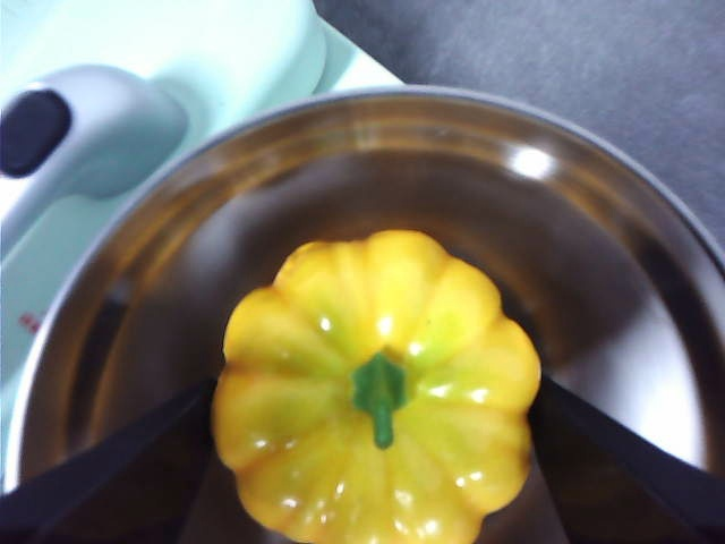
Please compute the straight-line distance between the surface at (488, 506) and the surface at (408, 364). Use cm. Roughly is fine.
3 cm.
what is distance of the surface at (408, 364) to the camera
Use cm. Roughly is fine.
10 cm.
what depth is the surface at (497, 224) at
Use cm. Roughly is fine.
13 cm.
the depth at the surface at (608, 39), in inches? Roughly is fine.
10 in.
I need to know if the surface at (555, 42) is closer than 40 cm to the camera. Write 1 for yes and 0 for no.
1
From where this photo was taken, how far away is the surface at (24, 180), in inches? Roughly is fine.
5 in.
